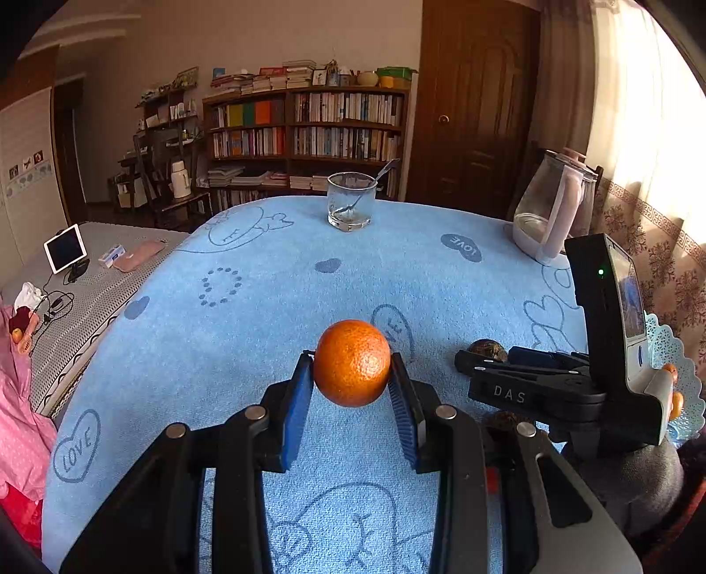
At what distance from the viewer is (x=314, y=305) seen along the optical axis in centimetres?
27.3

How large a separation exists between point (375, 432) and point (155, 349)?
0.684 feet

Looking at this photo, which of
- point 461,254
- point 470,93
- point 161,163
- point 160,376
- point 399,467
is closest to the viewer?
point 399,467

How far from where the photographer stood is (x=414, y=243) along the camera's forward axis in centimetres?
38.9

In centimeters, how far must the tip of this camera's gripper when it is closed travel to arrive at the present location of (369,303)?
15.3

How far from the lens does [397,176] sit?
1759mm

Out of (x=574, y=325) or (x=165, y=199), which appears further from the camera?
(x=165, y=199)

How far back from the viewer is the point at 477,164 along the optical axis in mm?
1665

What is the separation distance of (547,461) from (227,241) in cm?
39.9

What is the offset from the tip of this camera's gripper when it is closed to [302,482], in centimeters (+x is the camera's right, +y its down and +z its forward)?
(-3.1, 9.1, 1.4)

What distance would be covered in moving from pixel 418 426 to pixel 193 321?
9.56 inches

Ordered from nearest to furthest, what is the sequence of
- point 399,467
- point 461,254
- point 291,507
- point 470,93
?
point 291,507, point 399,467, point 461,254, point 470,93

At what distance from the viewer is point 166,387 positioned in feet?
0.589

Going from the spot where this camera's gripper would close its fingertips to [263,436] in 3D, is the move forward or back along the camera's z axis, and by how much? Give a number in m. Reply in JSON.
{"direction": "back", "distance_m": 0.064}

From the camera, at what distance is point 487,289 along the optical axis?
31.2 cm

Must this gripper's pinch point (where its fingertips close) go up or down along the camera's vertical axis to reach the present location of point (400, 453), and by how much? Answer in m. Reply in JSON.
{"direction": "down", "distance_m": 0.080}

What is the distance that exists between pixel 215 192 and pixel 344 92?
1.374 metres

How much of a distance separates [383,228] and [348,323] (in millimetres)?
330

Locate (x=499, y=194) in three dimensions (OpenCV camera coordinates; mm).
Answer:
(1118, -720, 1725)

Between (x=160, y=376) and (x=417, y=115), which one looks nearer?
(x=160, y=376)

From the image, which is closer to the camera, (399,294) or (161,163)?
(399,294)

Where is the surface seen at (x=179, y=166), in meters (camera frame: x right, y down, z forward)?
(-1.132, -0.822, 1.398)

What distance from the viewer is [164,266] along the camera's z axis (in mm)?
294

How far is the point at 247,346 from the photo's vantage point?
226 mm

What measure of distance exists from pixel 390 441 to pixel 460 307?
0.562 feet

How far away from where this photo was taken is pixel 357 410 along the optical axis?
0.191 meters

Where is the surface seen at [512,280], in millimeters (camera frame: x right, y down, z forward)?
(226, -15, 331)
